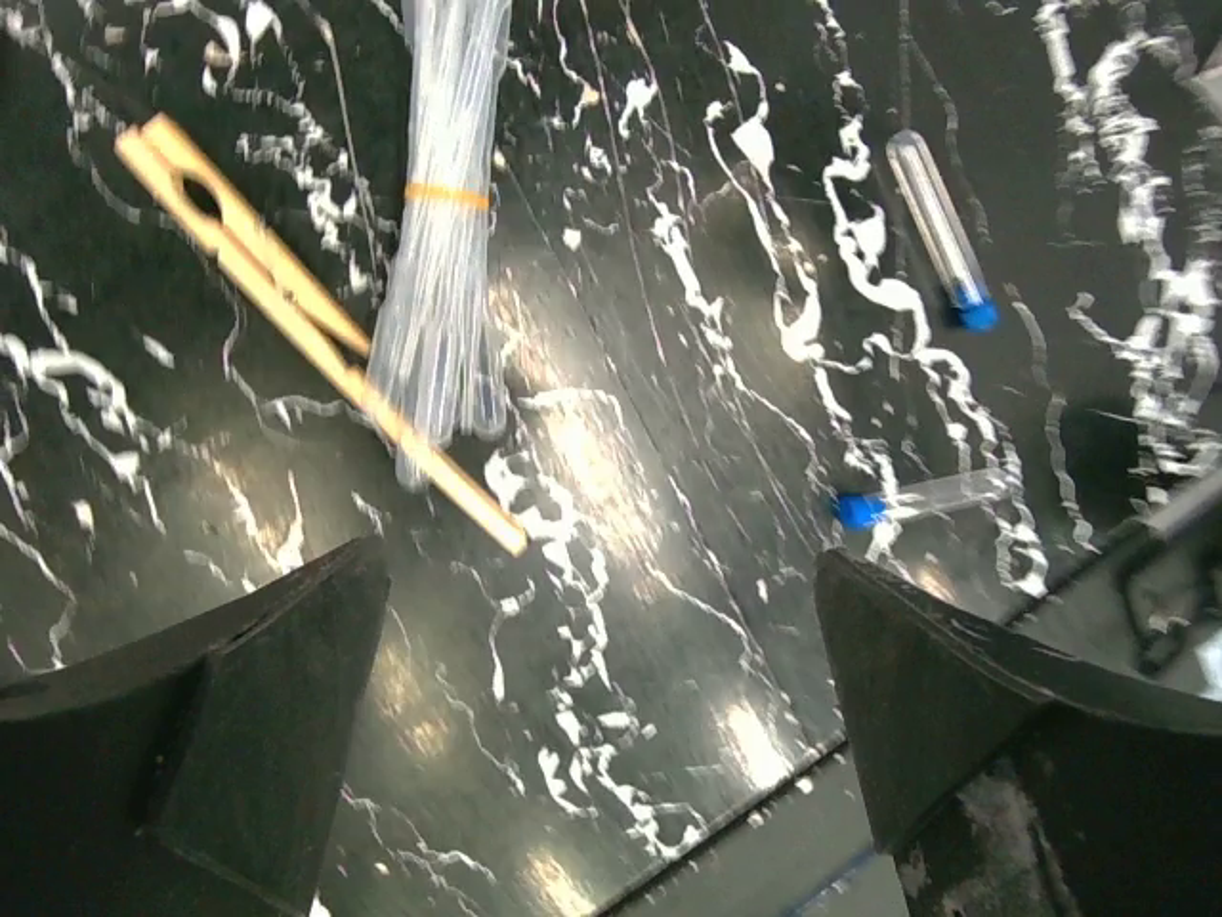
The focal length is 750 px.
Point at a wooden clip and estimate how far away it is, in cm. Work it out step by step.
Location: (306, 316)
Opposite edges: (133, 126), (522, 551)
Span in the image = √((522 - 133)² + (551 - 126)²) = 576 px
Actual span ≈ 17.9 cm
Depth = focal length · actual span / span in the image = 750 · 17.9 / 576 = 23.3 cm
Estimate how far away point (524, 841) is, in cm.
31.4
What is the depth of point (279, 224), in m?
0.242
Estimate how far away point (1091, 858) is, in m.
0.066
